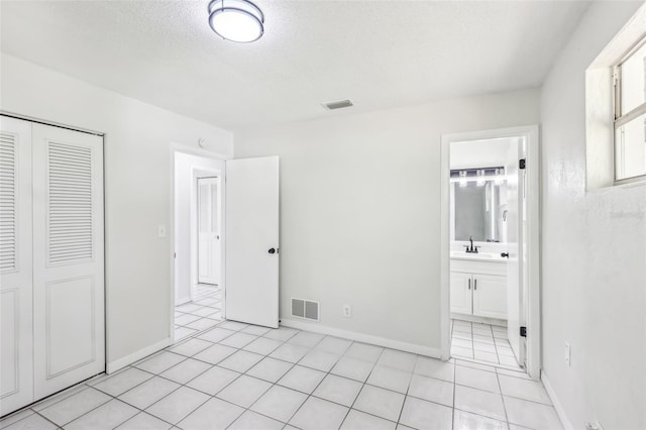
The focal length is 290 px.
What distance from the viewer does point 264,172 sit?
3.54 m

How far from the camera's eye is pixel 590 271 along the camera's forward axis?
1491mm

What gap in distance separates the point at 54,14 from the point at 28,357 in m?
2.24

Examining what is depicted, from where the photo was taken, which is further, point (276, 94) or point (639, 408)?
point (276, 94)

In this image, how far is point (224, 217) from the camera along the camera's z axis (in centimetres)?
380

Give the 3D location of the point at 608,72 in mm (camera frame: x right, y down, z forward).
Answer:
(1449, -726, 1494)

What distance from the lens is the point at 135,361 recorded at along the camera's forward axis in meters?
2.70

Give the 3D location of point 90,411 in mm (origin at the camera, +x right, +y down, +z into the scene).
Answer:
(-1601, 1351, 2023)

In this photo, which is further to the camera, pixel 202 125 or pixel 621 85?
pixel 202 125

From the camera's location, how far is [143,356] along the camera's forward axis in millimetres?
2773

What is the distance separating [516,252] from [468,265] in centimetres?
102

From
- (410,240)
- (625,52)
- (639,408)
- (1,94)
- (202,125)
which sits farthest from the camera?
(202,125)

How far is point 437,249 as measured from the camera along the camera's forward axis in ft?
9.14

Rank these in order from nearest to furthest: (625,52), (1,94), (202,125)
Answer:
(625,52)
(1,94)
(202,125)

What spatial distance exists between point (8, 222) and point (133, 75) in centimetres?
135

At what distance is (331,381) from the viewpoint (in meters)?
2.39

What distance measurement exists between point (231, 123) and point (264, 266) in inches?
70.1

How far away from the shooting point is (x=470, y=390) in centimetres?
227

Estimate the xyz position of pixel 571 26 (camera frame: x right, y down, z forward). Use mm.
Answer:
(1425, -1078, 1685)

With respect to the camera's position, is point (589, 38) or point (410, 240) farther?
point (410, 240)

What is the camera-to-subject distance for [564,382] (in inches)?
72.9

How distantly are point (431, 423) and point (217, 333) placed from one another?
240cm

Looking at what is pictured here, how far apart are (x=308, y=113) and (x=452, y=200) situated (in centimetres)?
256
